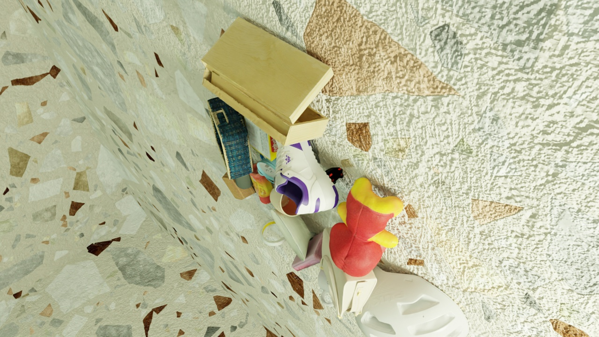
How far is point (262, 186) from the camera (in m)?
1.259
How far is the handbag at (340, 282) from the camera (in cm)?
107.6
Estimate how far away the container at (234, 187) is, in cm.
140.4
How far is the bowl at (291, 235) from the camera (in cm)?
123.3
